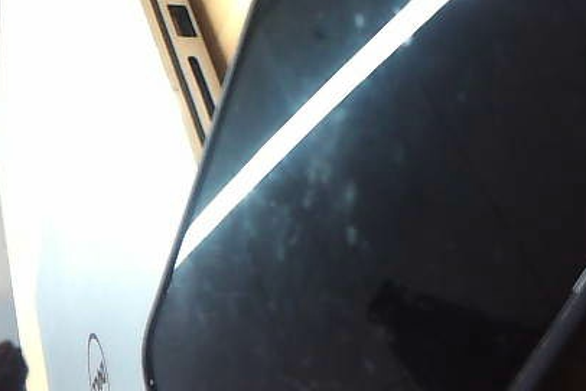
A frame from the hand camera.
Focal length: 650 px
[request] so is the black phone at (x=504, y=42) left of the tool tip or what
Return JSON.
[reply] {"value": false}
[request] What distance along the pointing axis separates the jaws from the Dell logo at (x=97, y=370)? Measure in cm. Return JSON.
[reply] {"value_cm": 10.3}
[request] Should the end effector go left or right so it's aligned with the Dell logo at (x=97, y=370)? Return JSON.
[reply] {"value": "left"}
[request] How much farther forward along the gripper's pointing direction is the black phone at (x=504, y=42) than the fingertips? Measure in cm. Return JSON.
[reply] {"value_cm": 1.4}
